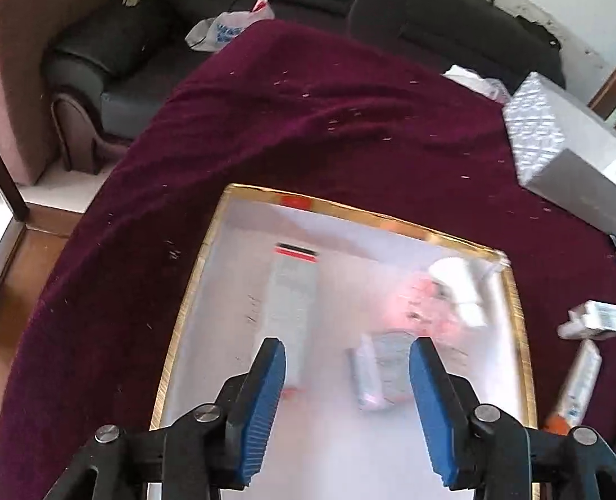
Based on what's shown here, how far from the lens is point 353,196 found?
29.9 cm

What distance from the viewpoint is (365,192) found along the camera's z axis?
307mm

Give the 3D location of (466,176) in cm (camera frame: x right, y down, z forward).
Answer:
(18.4, -8.9, 37.0)

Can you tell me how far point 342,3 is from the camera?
103.5 cm

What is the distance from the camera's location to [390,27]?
106.9cm

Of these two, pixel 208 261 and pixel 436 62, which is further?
pixel 436 62

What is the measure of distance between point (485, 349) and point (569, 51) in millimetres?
1739

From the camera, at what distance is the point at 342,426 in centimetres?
19.1

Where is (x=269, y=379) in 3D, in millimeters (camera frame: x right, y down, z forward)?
(-12, 38, 96)

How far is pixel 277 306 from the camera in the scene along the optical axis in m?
0.198

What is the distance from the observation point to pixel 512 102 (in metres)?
0.460

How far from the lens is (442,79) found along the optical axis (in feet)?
1.681

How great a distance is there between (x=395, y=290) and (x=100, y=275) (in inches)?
8.26

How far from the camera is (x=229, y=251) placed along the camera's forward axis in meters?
0.237

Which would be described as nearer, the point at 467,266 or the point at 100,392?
the point at 100,392

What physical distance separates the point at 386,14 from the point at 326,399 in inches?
51.69

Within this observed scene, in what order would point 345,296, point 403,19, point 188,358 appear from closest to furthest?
point 188,358
point 345,296
point 403,19

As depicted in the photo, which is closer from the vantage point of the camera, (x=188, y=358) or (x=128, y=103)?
(x=188, y=358)

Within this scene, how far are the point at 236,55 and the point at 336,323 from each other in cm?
35.4

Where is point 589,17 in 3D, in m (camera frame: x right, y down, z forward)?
(1.288, -1.143, 0.930)

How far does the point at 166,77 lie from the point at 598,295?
3.744ft

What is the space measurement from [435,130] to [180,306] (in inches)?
14.36

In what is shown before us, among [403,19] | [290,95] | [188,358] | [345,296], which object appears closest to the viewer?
[188,358]
